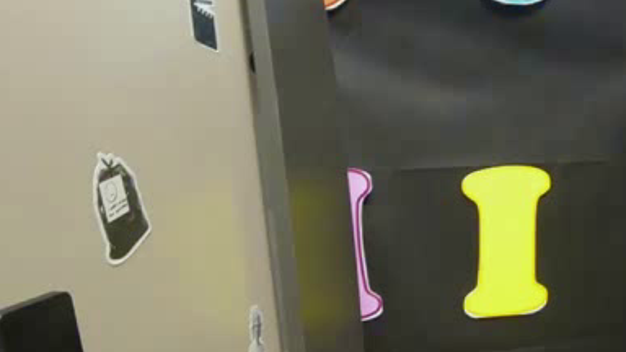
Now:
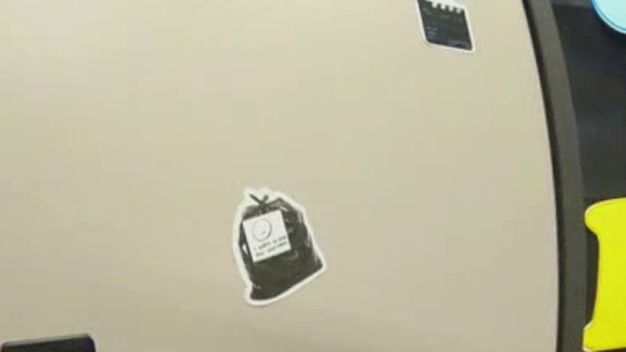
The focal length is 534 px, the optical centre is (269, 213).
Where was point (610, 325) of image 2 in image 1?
[497, 292]
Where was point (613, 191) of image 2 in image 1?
[494, 159]
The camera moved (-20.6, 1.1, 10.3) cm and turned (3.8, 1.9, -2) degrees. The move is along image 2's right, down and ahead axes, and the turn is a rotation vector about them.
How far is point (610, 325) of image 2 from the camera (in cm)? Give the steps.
Match in image 1: (497, 292)
Lens distortion: too large to triangulate
Depth ≈ 73.6 cm
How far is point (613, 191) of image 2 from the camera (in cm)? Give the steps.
Match in image 1: (494, 159)
Lens distortion: too large to triangulate
Depth ≈ 72.8 cm
